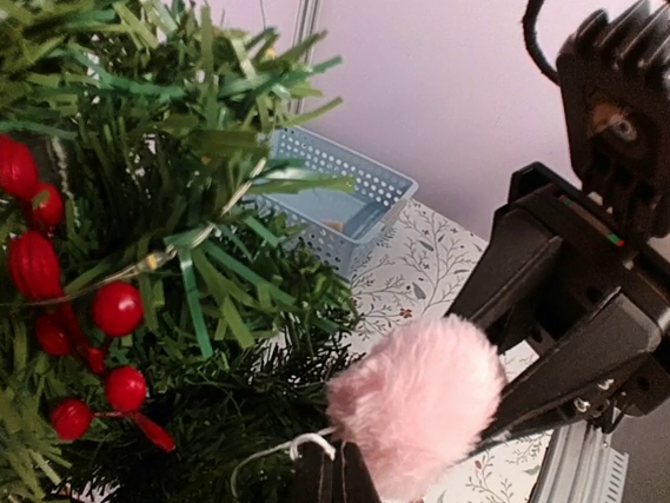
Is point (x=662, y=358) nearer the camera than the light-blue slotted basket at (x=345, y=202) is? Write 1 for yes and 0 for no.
1

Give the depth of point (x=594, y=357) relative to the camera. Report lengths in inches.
It's 3.7 in away.

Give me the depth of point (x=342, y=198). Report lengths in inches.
Roughly 27.3 in from the viewpoint.

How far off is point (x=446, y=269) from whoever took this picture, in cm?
Close to 62.0 cm.

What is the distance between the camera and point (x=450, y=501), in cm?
Roughly 35.3 cm from the viewpoint.

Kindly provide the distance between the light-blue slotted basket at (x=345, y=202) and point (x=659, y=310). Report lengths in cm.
They're about 60.9 cm apart.

